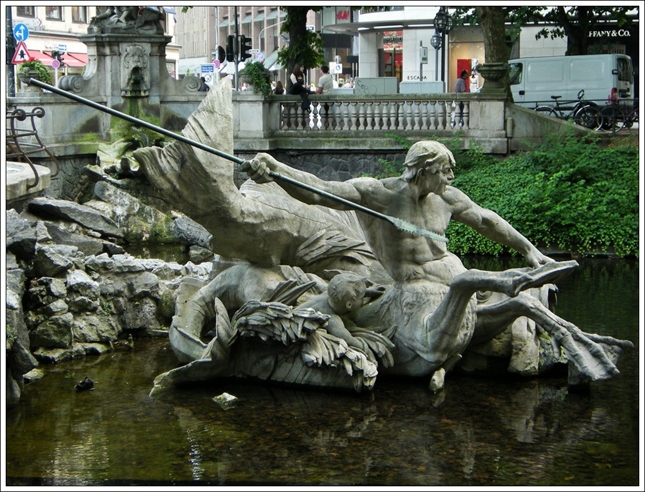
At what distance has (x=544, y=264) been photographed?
26.6 ft

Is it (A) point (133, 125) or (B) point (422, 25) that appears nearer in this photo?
(A) point (133, 125)

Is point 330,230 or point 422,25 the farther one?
point 422,25

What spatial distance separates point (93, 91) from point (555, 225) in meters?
9.43

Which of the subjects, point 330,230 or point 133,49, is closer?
point 330,230

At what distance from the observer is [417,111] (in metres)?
20.1

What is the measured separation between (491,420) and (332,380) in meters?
1.28

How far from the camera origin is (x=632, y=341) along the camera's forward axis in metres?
9.75

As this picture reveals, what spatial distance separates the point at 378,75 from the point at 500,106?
25603 millimetres

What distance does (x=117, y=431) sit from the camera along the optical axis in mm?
7223

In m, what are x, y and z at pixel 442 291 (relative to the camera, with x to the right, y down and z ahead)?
(0.91, 0.34, 8.16)

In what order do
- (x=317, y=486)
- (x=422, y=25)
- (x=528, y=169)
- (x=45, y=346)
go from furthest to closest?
(x=422, y=25)
(x=528, y=169)
(x=45, y=346)
(x=317, y=486)

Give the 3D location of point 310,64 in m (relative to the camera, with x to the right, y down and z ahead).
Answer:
(-0.25, -3.75, 22.16)

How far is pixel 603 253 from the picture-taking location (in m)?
16.5

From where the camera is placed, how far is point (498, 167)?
18.7 metres

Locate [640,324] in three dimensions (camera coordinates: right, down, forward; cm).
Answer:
(215, 53, 723)

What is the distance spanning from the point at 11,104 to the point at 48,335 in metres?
9.88

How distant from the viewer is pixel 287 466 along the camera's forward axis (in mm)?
6484

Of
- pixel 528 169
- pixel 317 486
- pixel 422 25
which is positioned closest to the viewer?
pixel 317 486

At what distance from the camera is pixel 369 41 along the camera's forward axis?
44375mm

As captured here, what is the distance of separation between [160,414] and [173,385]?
64 cm

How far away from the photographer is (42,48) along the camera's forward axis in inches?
1480

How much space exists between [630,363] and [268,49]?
1601 inches
